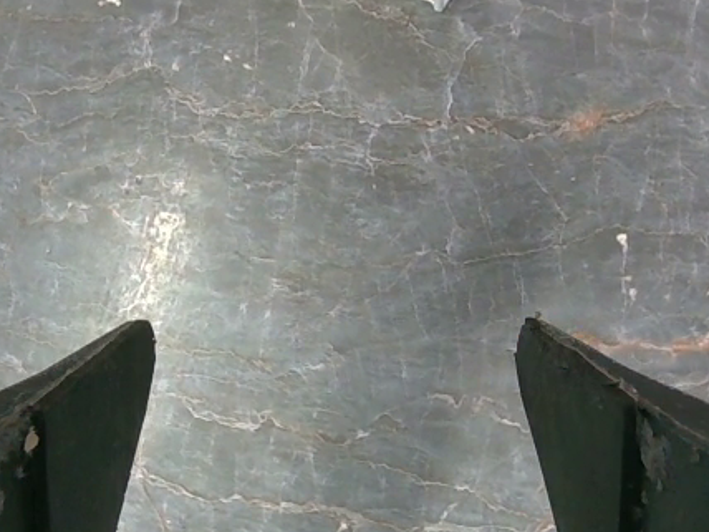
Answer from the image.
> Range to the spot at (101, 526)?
11.8 cm.
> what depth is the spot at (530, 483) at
30.4 cm.
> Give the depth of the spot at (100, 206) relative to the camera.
31.4 cm.
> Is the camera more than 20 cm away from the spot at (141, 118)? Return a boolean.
True
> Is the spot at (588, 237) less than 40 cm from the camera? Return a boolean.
True
